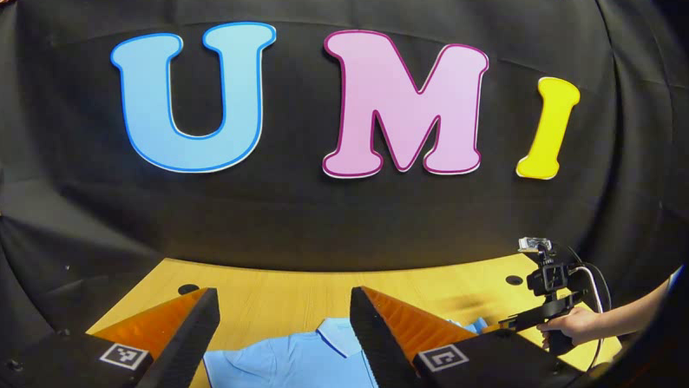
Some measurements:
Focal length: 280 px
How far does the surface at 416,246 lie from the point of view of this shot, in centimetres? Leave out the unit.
67.2

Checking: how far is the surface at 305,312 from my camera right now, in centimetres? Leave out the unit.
55.4

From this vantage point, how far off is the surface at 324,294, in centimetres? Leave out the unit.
62.3

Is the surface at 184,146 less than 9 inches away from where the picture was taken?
No.

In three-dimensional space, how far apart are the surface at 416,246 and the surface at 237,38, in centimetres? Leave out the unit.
64.7

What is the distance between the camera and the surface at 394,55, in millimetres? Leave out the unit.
442

